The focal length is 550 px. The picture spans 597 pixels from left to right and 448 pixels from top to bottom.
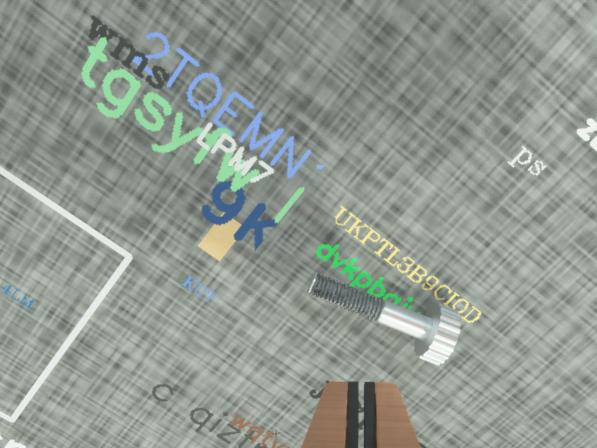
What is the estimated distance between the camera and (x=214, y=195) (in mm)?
135

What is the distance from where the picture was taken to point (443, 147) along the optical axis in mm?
125

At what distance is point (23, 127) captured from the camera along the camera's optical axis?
133mm

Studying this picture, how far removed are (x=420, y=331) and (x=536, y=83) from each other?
0.063 meters

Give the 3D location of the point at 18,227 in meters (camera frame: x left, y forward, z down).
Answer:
(0.069, 0.143, 0.001)

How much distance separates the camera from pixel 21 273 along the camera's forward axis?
0.147 meters

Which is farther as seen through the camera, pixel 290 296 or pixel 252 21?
pixel 290 296

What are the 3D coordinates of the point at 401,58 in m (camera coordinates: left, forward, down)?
(-0.022, 0.119, -0.036)

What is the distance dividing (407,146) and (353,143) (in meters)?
0.012

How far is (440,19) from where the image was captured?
0.115 meters

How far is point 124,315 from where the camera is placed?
0.489 ft

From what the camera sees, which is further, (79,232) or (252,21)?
(79,232)

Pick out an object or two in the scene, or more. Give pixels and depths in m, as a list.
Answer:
- bolt (426,328): 0.131 m

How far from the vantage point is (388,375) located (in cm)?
14.9

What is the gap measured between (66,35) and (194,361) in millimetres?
86

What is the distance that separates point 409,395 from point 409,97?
0.081 meters

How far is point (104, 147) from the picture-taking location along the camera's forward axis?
133 millimetres

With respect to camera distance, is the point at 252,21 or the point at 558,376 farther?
the point at 558,376
